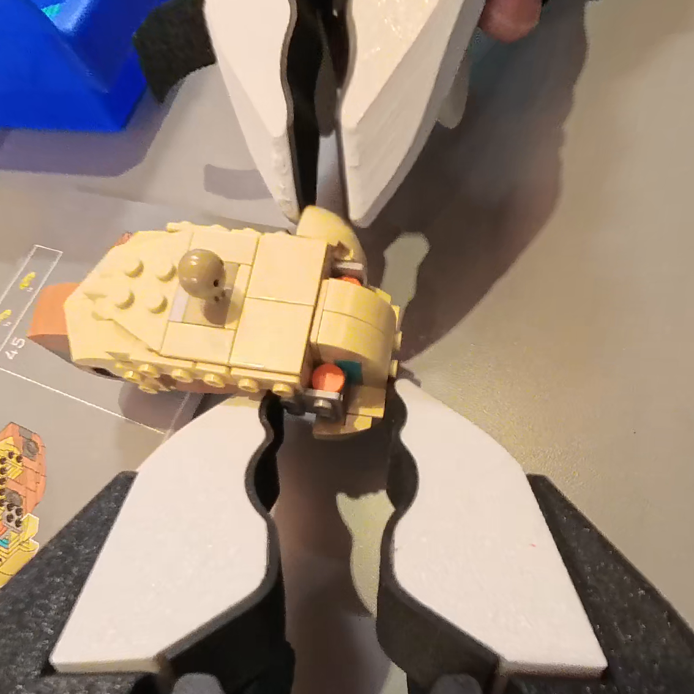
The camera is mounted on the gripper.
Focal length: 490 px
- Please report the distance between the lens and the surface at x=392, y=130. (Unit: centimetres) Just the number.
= 12.2
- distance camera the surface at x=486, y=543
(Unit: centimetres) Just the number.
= 7.5
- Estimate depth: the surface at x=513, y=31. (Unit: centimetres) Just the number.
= 15.1
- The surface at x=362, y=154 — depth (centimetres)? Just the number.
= 12.3
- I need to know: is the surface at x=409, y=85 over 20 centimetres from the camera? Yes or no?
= no
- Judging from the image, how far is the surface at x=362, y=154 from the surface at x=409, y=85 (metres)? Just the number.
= 0.017
